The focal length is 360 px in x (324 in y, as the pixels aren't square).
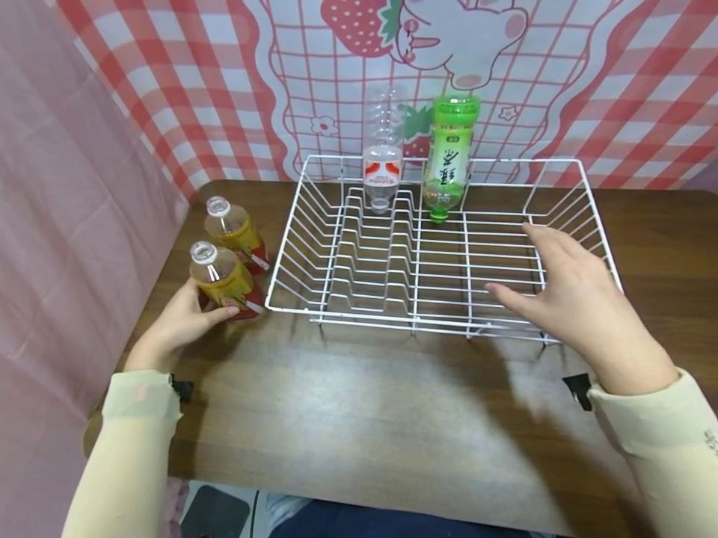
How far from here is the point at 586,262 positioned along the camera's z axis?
0.352 meters

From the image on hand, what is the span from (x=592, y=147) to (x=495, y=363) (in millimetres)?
432

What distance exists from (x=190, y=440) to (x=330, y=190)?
1.723ft

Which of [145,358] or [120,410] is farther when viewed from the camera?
[145,358]

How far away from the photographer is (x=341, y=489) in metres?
0.457

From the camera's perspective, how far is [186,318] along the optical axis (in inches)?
17.93

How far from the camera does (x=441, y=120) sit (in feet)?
1.735

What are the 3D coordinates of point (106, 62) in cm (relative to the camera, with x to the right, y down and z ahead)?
(-34.2, -31.0, 47.1)

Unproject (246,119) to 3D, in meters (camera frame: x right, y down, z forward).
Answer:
(-0.195, -0.287, 0.615)

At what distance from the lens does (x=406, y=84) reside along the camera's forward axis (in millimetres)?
535

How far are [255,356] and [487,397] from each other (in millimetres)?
341

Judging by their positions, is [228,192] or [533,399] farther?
[228,192]

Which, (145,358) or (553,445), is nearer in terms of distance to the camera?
(145,358)

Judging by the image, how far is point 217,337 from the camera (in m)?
0.573

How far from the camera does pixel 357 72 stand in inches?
20.31

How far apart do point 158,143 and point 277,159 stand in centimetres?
20.9

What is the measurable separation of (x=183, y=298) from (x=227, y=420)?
19.9cm

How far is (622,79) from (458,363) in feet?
1.606

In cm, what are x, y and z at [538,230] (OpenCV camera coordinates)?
(19.1, -4.6, 39.9)

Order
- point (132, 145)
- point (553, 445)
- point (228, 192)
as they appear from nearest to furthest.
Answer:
point (553, 445) → point (132, 145) → point (228, 192)

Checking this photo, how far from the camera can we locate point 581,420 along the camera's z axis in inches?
19.39

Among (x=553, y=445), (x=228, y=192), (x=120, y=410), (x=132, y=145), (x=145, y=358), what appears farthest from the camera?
(x=228, y=192)

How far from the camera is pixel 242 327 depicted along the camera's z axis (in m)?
0.584
